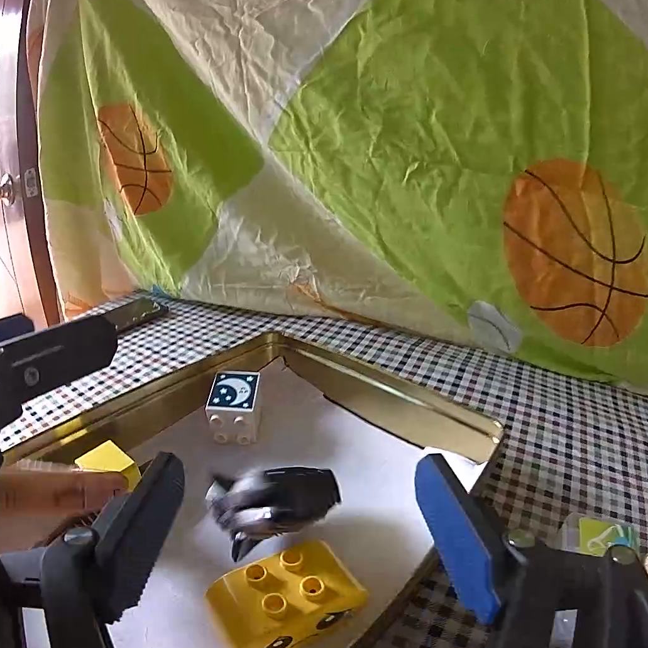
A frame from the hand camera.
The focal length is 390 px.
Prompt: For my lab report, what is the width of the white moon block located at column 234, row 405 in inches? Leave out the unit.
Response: 1.4

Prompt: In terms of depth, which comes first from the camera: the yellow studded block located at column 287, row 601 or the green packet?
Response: yellow studded block

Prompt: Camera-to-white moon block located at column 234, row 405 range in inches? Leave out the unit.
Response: 9.7

